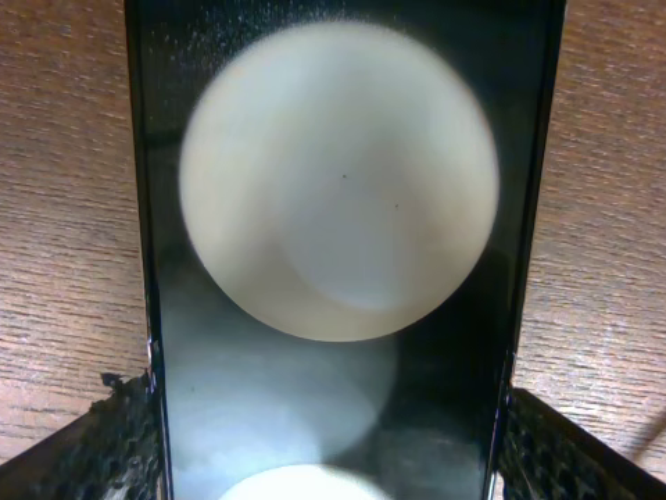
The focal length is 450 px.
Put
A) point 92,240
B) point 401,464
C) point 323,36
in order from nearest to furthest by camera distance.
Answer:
1. point 323,36
2. point 401,464
3. point 92,240

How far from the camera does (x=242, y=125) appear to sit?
0.256 feet

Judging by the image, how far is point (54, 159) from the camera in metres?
0.11

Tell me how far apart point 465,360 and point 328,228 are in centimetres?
4.0

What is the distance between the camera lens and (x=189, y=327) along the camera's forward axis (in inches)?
3.46

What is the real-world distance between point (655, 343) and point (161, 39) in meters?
0.14

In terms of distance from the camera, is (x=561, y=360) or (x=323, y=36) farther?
(x=561, y=360)

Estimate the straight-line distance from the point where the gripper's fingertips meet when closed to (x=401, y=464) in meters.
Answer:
0.02

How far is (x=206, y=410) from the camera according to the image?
92mm

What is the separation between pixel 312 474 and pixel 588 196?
3.62 inches

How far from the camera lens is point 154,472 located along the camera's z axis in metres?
0.09

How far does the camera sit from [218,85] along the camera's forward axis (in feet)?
0.25

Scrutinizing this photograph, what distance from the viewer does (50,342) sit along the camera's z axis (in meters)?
0.13

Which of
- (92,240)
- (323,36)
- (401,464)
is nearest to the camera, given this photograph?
(323,36)

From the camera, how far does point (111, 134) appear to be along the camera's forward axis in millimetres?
107

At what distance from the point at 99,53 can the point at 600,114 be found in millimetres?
116

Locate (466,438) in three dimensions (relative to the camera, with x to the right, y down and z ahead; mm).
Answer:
(29, 41, 96)

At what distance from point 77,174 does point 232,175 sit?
55 millimetres

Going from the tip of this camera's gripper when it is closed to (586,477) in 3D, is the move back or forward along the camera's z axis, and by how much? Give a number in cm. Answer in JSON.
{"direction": "back", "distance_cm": 3.0}

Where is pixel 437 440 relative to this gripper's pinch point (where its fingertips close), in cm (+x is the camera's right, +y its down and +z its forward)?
(2.2, 0.7, 0.1)

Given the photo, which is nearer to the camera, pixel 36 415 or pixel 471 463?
pixel 471 463

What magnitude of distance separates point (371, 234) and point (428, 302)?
18 mm

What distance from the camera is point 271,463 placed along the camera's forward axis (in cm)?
9.5

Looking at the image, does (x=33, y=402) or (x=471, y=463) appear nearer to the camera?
(x=471, y=463)

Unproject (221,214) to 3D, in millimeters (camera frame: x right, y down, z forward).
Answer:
(-20, -6, 82)

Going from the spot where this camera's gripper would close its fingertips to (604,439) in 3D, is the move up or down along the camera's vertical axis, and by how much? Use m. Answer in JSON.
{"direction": "down", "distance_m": 0.023}

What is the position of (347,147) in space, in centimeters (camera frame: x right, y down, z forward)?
(0.3, -1.8, 7.9)
